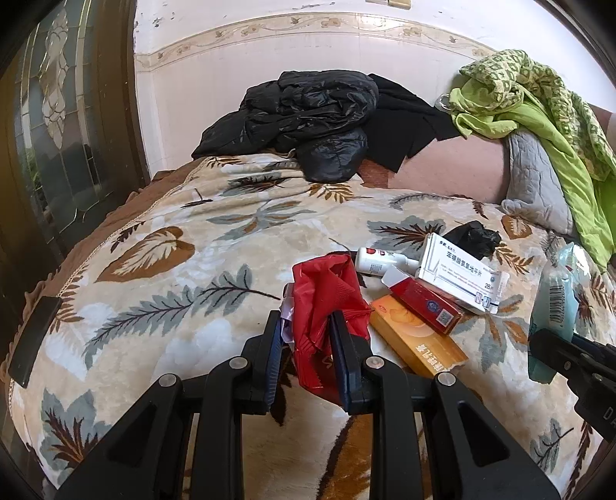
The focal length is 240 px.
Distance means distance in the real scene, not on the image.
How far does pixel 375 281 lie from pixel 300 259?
0.10 m

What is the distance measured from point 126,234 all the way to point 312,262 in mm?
414

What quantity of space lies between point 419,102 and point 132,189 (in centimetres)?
115.6

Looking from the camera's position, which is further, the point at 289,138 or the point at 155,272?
the point at 289,138

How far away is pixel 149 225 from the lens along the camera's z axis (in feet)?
1.16

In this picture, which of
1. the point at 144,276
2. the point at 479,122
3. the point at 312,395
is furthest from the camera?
the point at 479,122

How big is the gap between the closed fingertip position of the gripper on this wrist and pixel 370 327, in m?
0.11

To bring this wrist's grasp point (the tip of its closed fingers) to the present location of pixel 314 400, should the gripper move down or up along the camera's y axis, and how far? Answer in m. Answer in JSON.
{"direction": "down", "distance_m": 0.075}

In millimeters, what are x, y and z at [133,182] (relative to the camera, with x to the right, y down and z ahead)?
(-754, -319, 789)

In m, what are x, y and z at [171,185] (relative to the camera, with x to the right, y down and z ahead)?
(-0.343, -0.180, 0.510)

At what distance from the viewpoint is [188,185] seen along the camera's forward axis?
1.644ft

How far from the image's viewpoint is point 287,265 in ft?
0.92

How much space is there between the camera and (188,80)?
26.87 inches

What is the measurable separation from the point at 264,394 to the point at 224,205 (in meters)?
0.39

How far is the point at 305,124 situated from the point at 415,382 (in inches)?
22.52

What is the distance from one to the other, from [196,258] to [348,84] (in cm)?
54.1

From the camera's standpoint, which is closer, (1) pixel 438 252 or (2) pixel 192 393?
(2) pixel 192 393

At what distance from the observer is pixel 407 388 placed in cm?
6.4

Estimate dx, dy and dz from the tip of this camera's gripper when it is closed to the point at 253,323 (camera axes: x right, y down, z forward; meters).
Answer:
(-0.051, 0.029, 0.086)

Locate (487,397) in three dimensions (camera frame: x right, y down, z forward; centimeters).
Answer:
(16.2, 12.7, 13.8)

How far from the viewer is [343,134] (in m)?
0.51

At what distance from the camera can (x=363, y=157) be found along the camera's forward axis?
0.54m

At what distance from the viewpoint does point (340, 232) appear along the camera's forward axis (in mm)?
355

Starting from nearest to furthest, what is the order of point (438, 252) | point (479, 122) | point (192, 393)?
point (192, 393)
point (438, 252)
point (479, 122)

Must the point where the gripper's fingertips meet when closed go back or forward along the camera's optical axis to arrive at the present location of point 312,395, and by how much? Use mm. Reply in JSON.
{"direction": "forward", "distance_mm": 29}

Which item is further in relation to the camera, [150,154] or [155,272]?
[150,154]

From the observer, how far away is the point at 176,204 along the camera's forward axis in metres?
0.42
